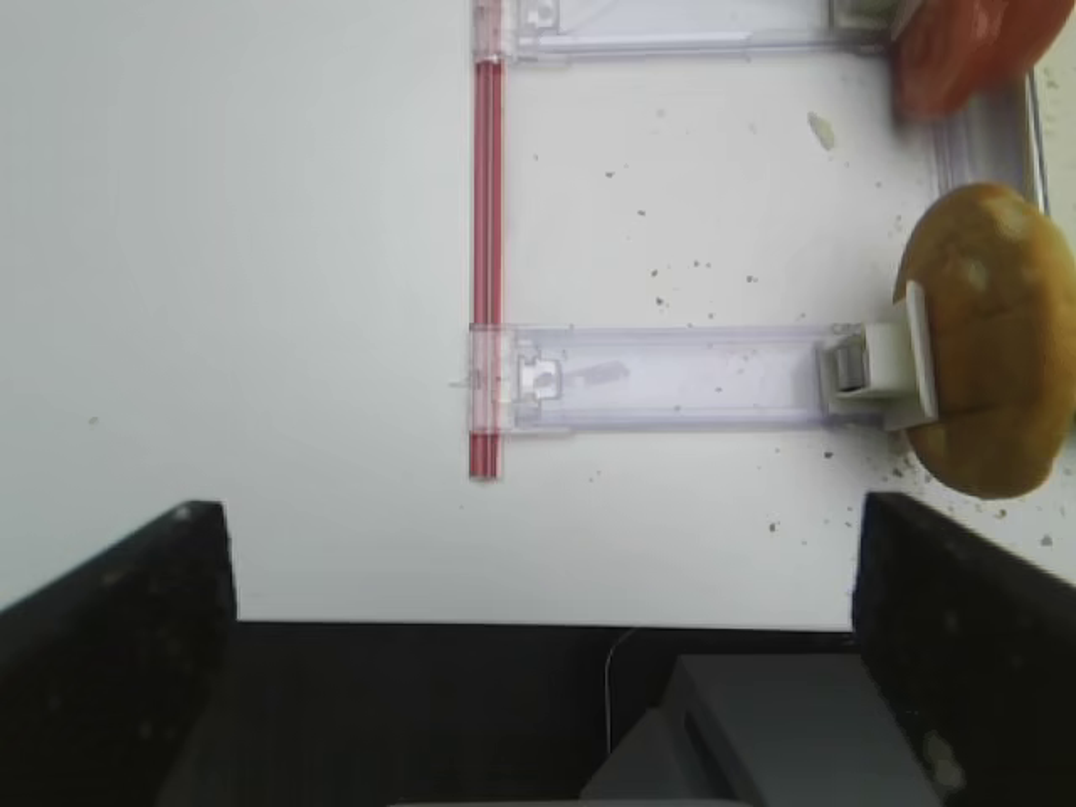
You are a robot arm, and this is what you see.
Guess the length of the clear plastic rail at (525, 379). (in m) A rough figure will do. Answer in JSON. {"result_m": 0.12}
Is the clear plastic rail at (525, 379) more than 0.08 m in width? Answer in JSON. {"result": false}
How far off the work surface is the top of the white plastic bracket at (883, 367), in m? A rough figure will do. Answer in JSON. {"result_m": 0.06}
